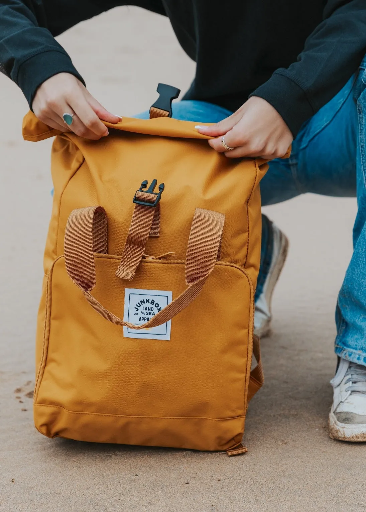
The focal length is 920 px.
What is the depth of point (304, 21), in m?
1.398
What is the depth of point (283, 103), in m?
1.196
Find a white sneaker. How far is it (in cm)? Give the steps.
Location: (270, 283)
Endpoints: (259, 337), (282, 232)
Apparent size = √((282 - 259)² + (337 - 232)²) = 107 px
True size ≈ 18.9 cm
Depth = focal length × true size / apparent size = 920 × 18.9 / 107 = 162.5 cm
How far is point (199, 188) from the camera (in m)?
1.169
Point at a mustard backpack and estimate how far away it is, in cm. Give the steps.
Location: (148, 288)
Endpoints: (148, 444), (151, 109)
Apparent size = √((151 - 148)² + (444 - 109)²) = 335 px
True size ≈ 42.7 cm
Depth = focal length × true size / apparent size = 920 × 42.7 / 335 = 117.3 cm
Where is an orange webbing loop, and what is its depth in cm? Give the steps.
Location: (92, 242)
Endpoints: (64, 256), (215, 260)
Apparent size = √((215 - 64)² + (260 - 256)²) = 151 px
True size ≈ 18.7 cm
Depth = focal length × true size / apparent size = 920 × 18.7 / 151 = 113.9 cm
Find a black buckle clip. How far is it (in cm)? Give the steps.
Location: (149, 191)
Endpoints: (135, 204), (163, 183)
Apparent size = √((163 - 135)² + (204 - 183)²) = 35 px
True size ≈ 4.4 cm
Depth = focal length × true size / apparent size = 920 × 4.4 / 35 = 115.7 cm
